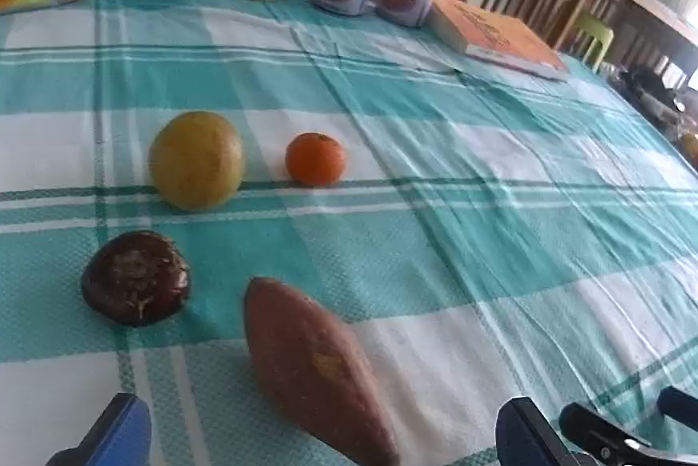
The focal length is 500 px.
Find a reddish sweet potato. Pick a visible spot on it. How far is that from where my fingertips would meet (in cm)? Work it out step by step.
Where the fingertips would meet: pixel (318, 395), depth ~ 13.1 cm
Reddish sweet potato: pixel (310, 363), depth ~ 16.9 cm
Forward = object depth - fingertip depth = 16.9 - 13.1 = 3.8 cm
Right of the fingertips ~ -0.3 cm
Down from the fingertips ~ -0.1 cm
Straight-line distance = sqrt(forward**2 + right**2 + down**2) = sqrt(3.8**2 + (-0.3)**2 + (-0.1)**2) = 3.8 cm
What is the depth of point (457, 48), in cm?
53.8
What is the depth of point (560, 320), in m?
0.275
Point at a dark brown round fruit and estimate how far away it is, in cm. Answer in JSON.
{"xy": [136, 280], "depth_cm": 18.4}
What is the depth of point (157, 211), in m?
0.241
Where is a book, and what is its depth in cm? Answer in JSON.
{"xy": [493, 37], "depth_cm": 56.5}
